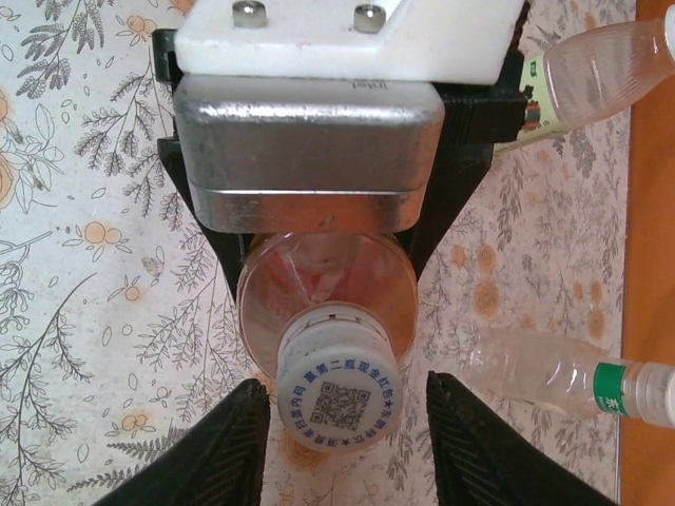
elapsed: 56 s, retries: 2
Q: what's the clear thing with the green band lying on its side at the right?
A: a plastic bottle
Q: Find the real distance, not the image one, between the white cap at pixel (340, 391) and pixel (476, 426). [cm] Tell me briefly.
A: Straight line: 3.3 cm.
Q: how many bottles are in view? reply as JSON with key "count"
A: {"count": 3}
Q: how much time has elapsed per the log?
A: The elapsed time is 56 s.
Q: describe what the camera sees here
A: A gripper with black ridged fingers is over an upright bottle with a printed white cap, with two more clear bottles lying on a plant-patterned surface to the right.
